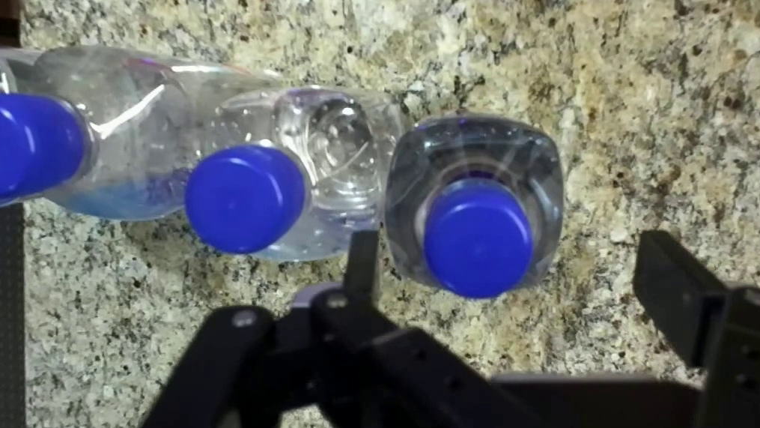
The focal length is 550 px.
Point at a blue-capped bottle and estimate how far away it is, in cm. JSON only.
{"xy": [285, 190], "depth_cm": 15.3}
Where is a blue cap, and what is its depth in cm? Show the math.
Location: (245, 191)
Opposite edges: (186, 199), (305, 199)
Apparent size = 305 − 186 = 119 px
Actual size ≈ 3.2 cm
Distance = focal length × actual size ÷ apparent size = 550 × 3.2 ÷ 119 = 14.8 cm
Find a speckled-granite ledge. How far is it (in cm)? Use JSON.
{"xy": [681, 47], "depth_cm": 29.9}
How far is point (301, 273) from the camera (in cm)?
34.5
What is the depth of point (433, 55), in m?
0.31
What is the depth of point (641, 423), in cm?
8.7
